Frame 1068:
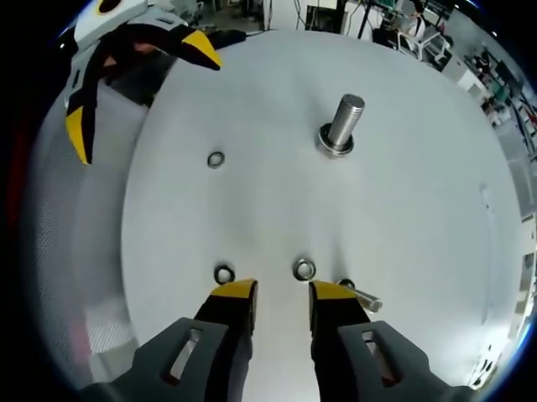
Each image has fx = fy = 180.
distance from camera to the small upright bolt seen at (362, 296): 90 mm
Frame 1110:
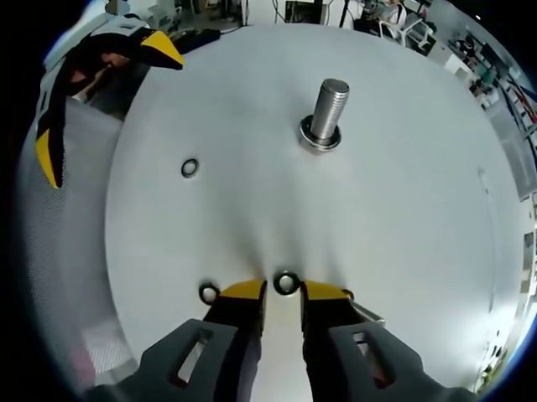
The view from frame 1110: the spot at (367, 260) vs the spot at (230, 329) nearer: the spot at (230, 329)
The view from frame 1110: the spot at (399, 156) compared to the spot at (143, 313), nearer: the spot at (143, 313)
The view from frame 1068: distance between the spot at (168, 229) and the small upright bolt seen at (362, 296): 173 mm
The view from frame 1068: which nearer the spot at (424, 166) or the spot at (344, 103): the spot at (344, 103)
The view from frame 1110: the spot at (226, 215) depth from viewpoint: 137 mm
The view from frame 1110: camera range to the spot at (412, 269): 122 mm
